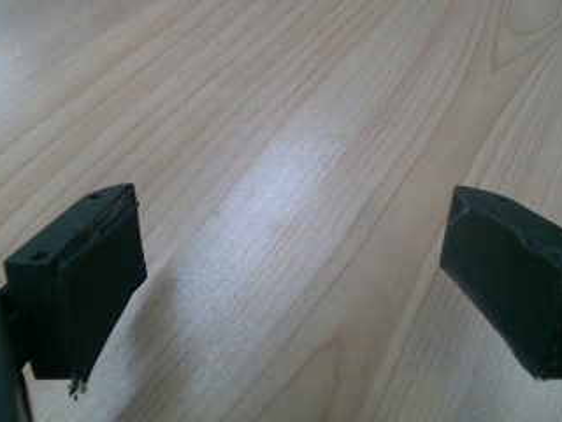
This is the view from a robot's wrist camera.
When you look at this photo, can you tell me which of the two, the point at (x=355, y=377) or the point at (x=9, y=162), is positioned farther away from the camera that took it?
The point at (x=9, y=162)
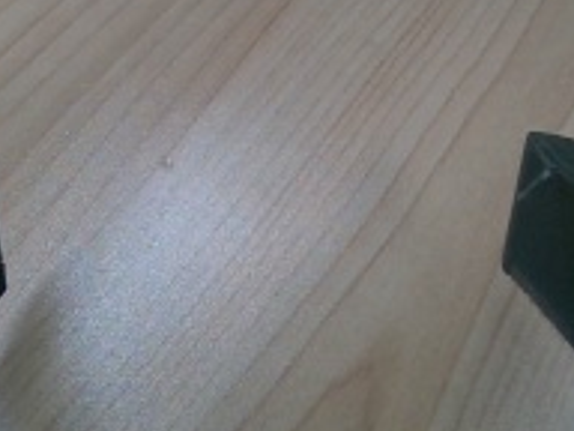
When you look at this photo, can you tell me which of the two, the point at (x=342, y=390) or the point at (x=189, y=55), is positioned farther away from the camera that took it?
The point at (x=189, y=55)
